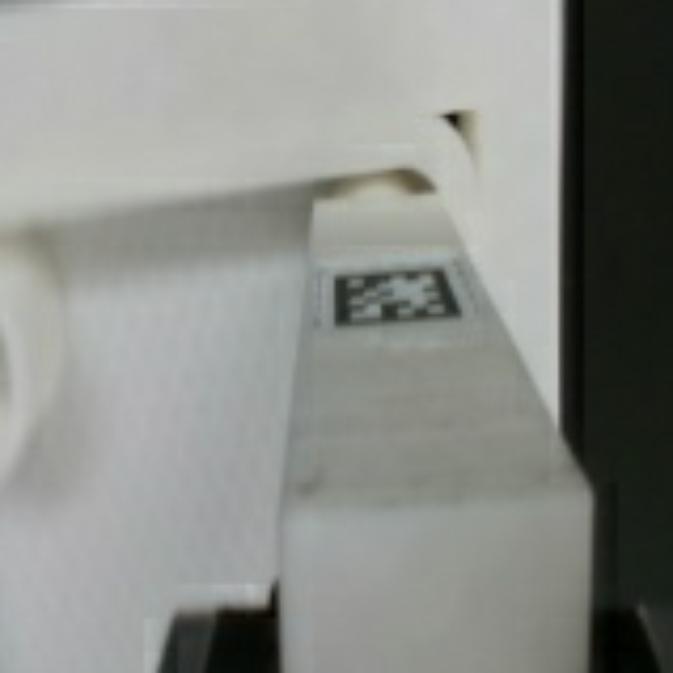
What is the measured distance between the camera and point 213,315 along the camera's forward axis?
19.0 centimetres

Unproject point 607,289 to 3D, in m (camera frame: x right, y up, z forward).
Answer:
(0.080, 0.008, 0.192)

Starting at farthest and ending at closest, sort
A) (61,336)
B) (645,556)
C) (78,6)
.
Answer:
(645,556), (61,336), (78,6)

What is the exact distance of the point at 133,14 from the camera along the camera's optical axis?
0.503 ft

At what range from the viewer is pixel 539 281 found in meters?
0.162

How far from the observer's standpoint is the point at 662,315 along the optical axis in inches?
7.61

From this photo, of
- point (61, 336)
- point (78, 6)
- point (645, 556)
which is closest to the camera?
point (78, 6)

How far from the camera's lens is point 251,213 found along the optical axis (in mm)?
186

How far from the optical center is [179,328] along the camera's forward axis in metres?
0.191

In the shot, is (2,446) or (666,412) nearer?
(2,446)

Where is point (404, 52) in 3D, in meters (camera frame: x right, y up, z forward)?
(0.016, 0.037, 0.154)

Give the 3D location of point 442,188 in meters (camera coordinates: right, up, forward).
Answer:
(0.025, 0.020, 0.158)

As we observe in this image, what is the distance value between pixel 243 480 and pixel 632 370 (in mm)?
118

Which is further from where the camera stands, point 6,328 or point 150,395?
point 150,395

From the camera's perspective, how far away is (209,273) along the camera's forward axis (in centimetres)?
18.8

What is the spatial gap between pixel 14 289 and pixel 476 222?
4.37 inches

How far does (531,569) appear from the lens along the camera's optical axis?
6.7 cm

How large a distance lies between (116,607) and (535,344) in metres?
0.129

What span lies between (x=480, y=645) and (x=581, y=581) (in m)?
0.011

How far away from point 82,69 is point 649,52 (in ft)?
0.484

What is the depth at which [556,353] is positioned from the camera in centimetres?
16.5

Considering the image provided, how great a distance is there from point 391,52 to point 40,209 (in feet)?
0.274

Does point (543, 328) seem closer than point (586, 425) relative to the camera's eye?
Yes
